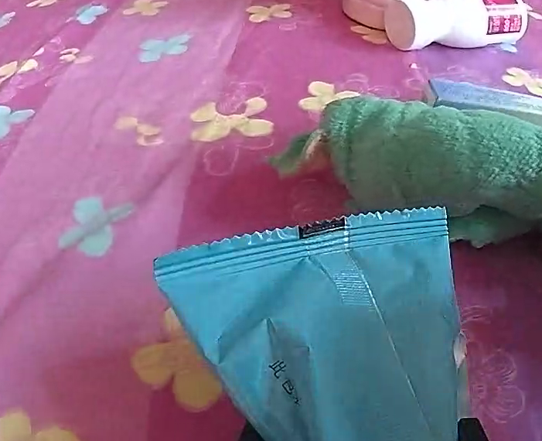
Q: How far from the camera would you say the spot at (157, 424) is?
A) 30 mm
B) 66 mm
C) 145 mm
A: C) 145 mm
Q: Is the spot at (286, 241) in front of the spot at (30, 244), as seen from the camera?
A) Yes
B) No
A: A) Yes
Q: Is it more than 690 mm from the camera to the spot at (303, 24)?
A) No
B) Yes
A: A) No
